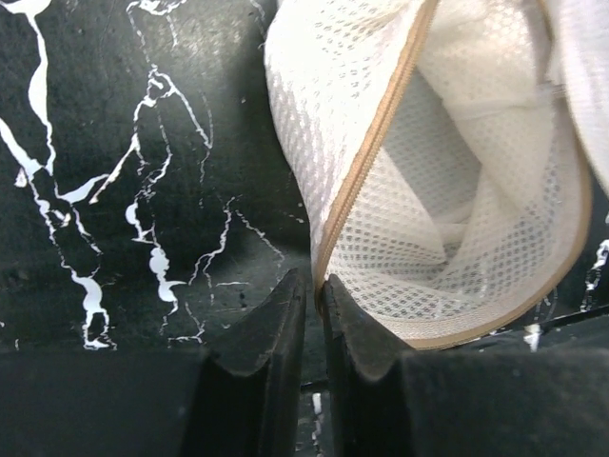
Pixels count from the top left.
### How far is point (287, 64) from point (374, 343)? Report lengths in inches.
Roughly 4.7 inches.

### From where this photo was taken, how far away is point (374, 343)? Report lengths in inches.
The camera is 3.3 inches from point (374, 343).

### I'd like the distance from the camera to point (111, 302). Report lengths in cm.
Somewhere near 19.9 centimeters.

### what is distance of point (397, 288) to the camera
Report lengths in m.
It's 0.197 meters away.

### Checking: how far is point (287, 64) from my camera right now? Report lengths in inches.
Depth: 6.4 inches.

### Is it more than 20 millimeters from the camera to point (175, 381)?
Yes.

